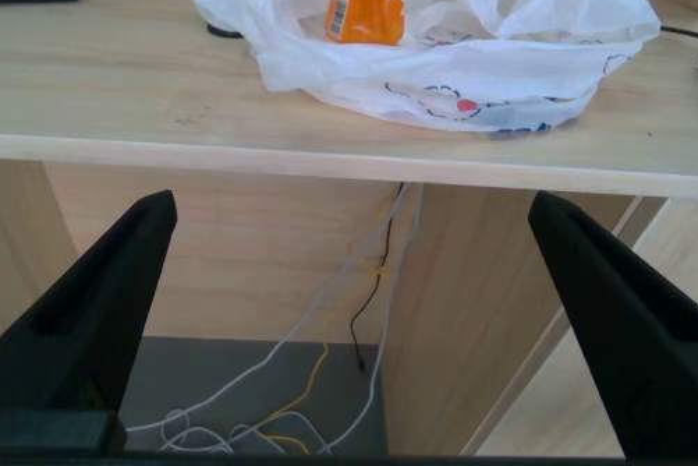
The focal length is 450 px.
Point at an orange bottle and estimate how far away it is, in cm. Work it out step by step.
Location: (365, 14)
Endpoints: (331, 2), (403, 4)
Size in pixels = √((403 − 331)² + (4 − 2)²) = 72 px
Real size ≈ 5.7 cm
Depth = focal length × real size ÷ size in pixels = 450 × 5.7 ÷ 72 = 35.6 cm
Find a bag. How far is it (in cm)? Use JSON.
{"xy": [513, 17], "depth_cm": 37.9}
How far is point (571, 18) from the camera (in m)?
0.368
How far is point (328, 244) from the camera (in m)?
0.964
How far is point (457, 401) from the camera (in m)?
0.642
